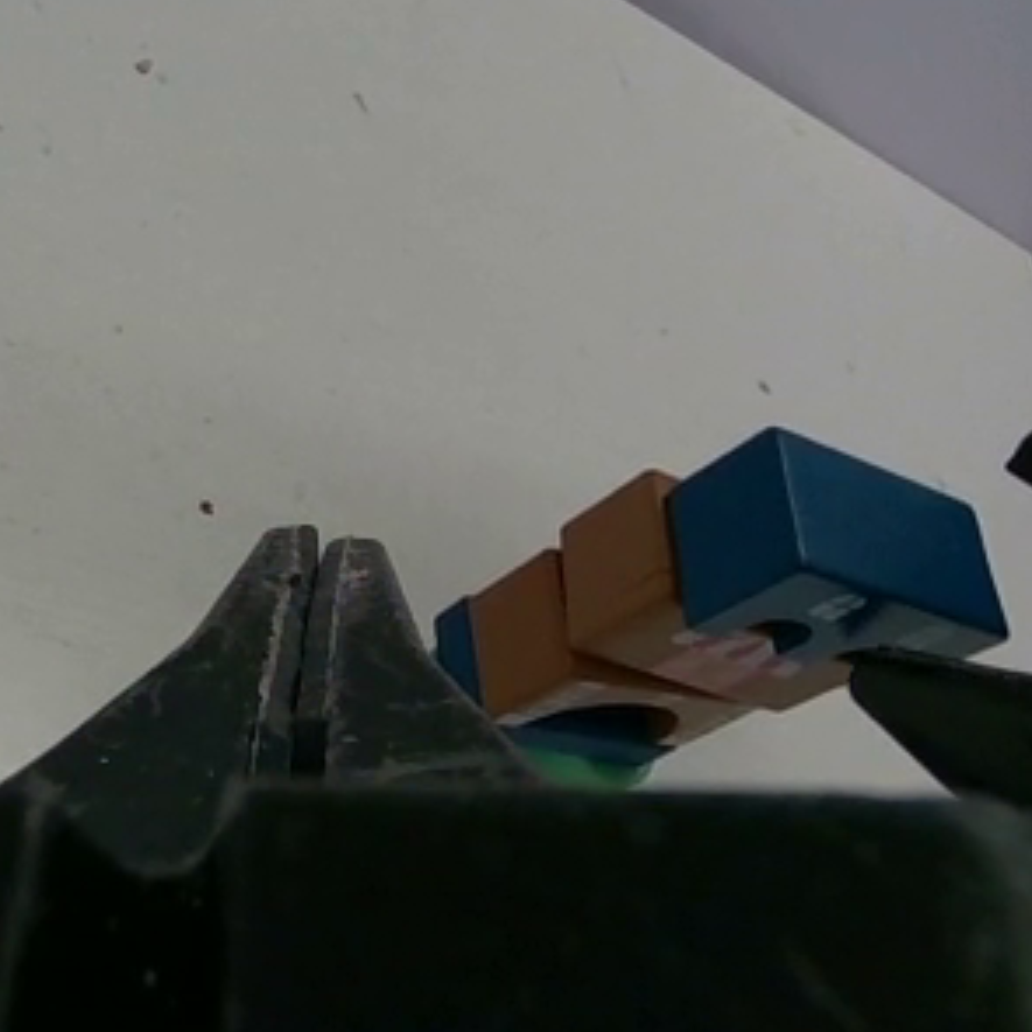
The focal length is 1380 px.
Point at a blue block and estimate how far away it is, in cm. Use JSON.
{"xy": [809, 547], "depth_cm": 23.8}
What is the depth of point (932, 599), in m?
0.250
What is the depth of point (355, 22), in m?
0.535
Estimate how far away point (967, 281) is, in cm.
74.1
